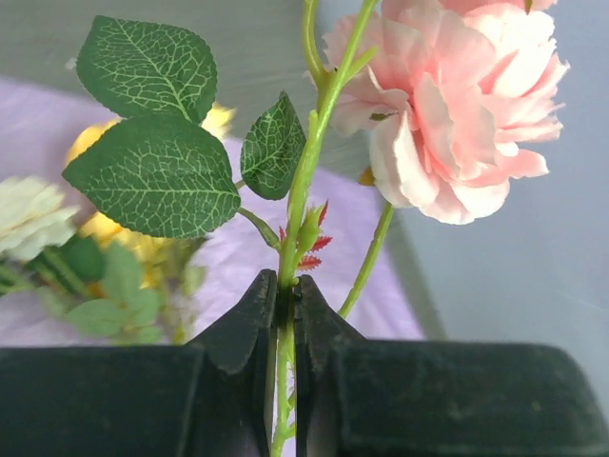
<question>Give the 3D distance separating pixel [293, 101] and pixel [535, 29].
[A] 103.3 centimeters [B] 22.8 centimeters [C] 219.8 centimeters [D] 48.6 centimeters</question>
<answer>D</answer>
<question>Depth of pixel [455, 62] from the viewer?
[A] 9.7 centimeters [B] 2.8 centimeters [C] 5.2 centimeters</question>
<answer>A</answer>
<question>Which one is more in the foreground, pixel [354, 219] or pixel [535, 29]?
[A] pixel [535, 29] [B] pixel [354, 219]</question>
<answer>A</answer>
<question>Estimate the distance between the camera and pixel [293, 101].
[A] 56.4 centimeters [B] 80.8 centimeters [C] 39.4 centimeters [D] 27.6 centimeters</question>
<answer>A</answer>
<question>How much farther away does pixel [607, 189] sit than pixel [409, 176]?
[A] 38.2 centimeters [B] 9.4 centimeters [C] 4.7 centimeters [D] 19.0 centimeters</question>
<answer>A</answer>
<question>How far back from the lens is pixel [595, 98]?
[A] 101.2 centimeters [B] 46.9 centimeters [C] 218.3 centimeters</question>
<answer>B</answer>
